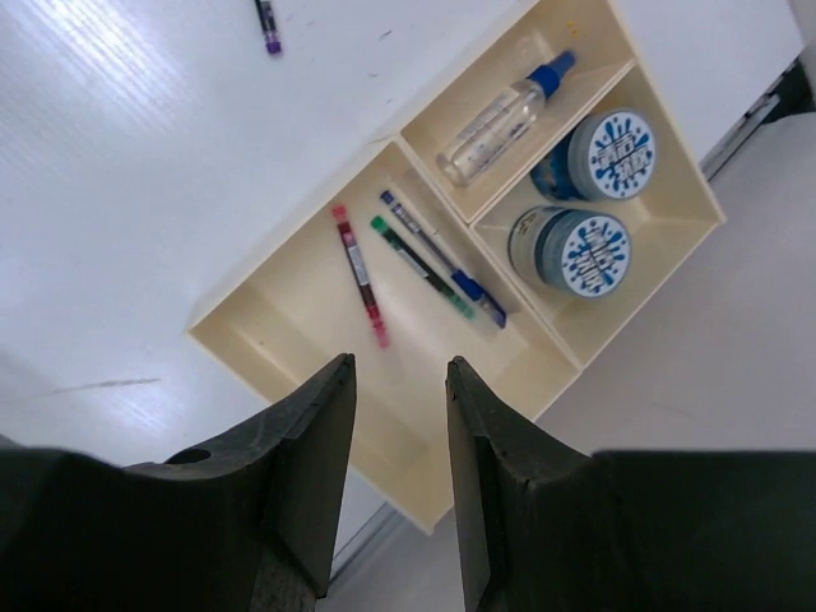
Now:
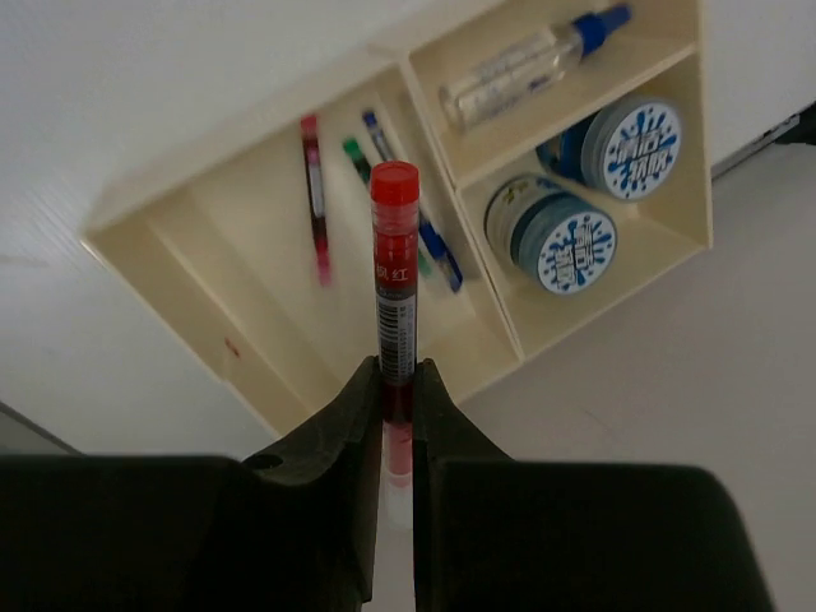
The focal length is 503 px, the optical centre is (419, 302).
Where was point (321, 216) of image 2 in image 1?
[367, 284]
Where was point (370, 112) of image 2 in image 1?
[386, 191]
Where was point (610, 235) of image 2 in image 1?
[620, 232]
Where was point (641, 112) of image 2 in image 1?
[608, 123]
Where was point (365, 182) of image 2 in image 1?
[396, 249]
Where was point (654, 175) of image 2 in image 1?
[641, 171]
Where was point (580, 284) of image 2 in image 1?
[610, 284]
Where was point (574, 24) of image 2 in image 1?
[530, 78]
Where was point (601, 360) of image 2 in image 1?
[660, 356]
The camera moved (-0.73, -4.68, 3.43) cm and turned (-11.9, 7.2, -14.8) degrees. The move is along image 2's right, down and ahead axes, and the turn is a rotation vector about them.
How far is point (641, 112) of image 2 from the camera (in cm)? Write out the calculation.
In image 1: (608, 123)
Lens distortion: small
Without the rotation = (608, 123) rotated by (11.9, -7.2, 14.8) degrees = (607, 58)
Parallax in y = 58 - 112 = -54 px
Pixels from centre = 58 - 302 = -244 px
Depth = (focal length * move down - pixels from centre * move ahead) / parallax = (503 * (-4.68) - (-244) * 3.43) / (-54) = (-2354.04 - (-836.92)) / (-54) = -1517.12 / (-54) = 28.1 cm
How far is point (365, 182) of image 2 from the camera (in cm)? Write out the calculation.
In image 1: (396, 249)
Lens distortion: small
Without the rotation = (396, 249) rotated by (11.9, -7.2, 14.8) degrees = (359, 126)
Parallax in y = 126 - 182 = -56 px
Pixels from centre = 126 - 302 = -176 px
Depth = (focal length * move down - pixels from centre * move ahead) / parallax = (503 * (-4.68) - (-176) * 3.43) / (-56) = (-2354.04 - (-603.68)) / (-56) = -1750.36 / (-56) = 31.3 cm
